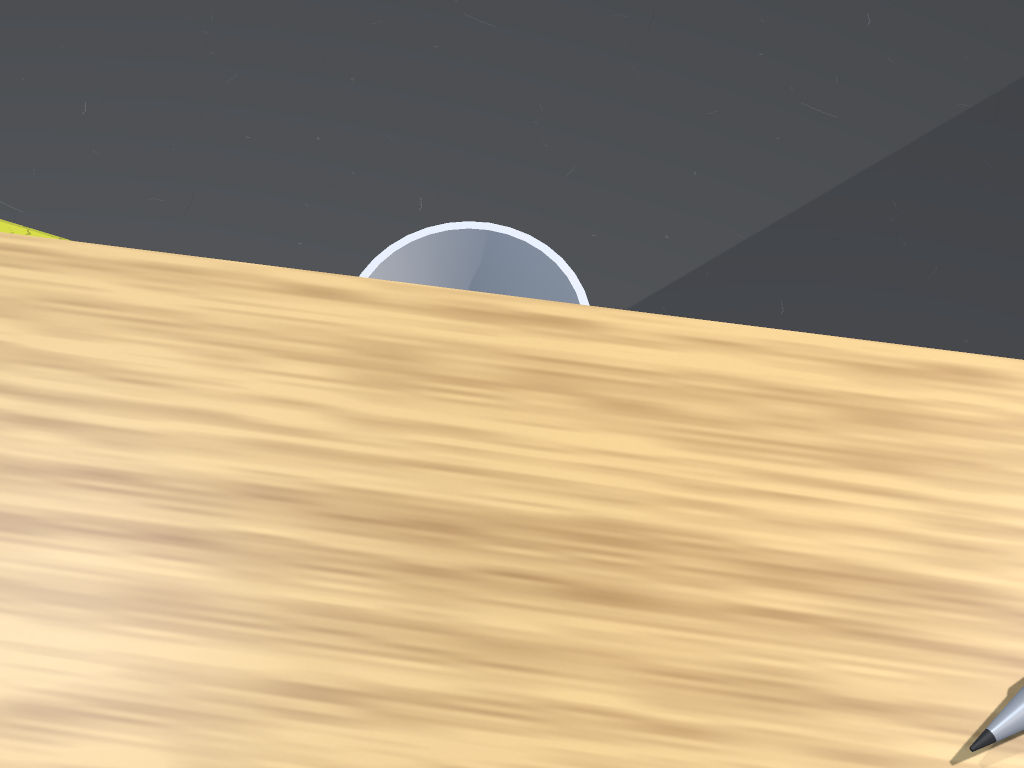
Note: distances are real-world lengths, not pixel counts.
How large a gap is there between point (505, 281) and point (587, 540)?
0.249 meters

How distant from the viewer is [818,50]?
1.499 meters

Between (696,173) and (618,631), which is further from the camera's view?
(696,173)

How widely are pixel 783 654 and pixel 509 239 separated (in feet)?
0.849

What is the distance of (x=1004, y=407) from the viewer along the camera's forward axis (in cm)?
33.8

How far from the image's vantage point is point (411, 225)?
1412mm

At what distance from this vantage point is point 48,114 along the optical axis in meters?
1.471

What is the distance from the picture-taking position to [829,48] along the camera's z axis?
1.500 meters

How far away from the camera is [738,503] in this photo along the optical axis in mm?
328

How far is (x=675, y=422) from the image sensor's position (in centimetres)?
33.7

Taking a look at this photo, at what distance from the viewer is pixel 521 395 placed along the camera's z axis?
0.340 m

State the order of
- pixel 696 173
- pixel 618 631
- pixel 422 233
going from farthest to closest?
pixel 696 173 → pixel 422 233 → pixel 618 631

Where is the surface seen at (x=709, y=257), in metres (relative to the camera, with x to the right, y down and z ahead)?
(0.178, -0.114, 1.395)

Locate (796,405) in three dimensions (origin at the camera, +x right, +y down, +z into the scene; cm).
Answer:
(6.2, 0.5, 33.9)

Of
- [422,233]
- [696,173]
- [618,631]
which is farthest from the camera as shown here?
[696,173]

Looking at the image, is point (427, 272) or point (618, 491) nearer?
point (618, 491)

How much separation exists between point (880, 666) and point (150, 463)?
0.159 metres

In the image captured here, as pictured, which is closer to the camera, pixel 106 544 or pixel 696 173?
pixel 106 544

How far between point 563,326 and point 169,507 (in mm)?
95

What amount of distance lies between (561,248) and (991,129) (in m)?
0.426

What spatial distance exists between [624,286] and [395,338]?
1.045m

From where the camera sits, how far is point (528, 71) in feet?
4.888

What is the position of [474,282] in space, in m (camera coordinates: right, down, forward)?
(-0.014, -0.037, 0.567)
